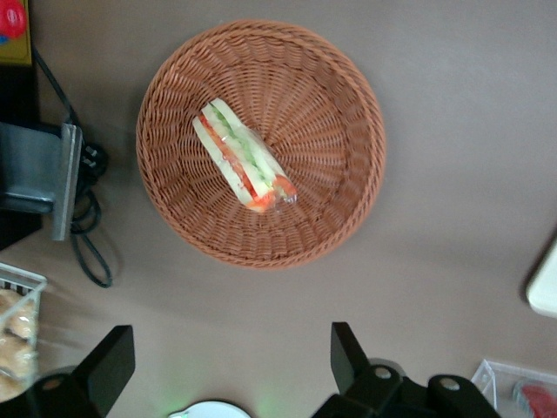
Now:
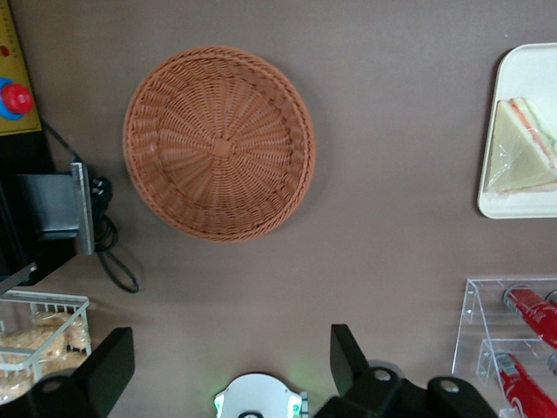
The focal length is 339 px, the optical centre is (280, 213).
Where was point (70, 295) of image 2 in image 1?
[23, 270]
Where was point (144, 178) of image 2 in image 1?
[155, 164]
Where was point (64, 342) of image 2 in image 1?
[4, 325]
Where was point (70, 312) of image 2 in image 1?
[20, 292]
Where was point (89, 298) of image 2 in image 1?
[46, 278]
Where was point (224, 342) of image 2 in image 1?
[196, 363]
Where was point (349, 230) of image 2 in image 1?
[376, 281]
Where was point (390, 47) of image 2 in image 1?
[499, 90]
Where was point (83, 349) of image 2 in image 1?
[26, 337]
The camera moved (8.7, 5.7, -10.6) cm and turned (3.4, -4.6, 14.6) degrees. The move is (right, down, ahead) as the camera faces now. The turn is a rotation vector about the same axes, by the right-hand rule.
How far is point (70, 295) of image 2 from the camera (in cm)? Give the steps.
Same point in image 1: (23, 270)
Lens distortion: small
Corrected for the turn = (23, 270) rotated by (-3.4, 4.6, -14.6) degrees = (83, 345)
Shift in y = 345 − 295 = 50 px
Pixels from centre = 345 − 213 = 132 px
Depth = (focal length × move down − pixels from centre × move ahead) / shift = (339 × 5.7 − 132 × (-10.6)) / 50 = (1932.3 − (-1399.2)) / 50 = 3331.5 / 50 = 66.6 cm
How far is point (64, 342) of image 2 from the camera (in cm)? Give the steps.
Same point in image 1: (4, 325)
Lens distortion: small
Corrected for the turn = (4, 325) rotated by (-3.4, 4.6, -14.6) degrees = (77, 402)
Shift in y = 402 − 342 = 60 px
Pixels from centre = 402 − 213 = 189 px
Depth = (focal length × move down − pixels from centre × move ahead) / shift = (339 × 5.7 − 189 × (-10.6)) / 60 = (1932.3 − (-2003.4)) / 60 = 3935.7 / 60 = 65.6 cm
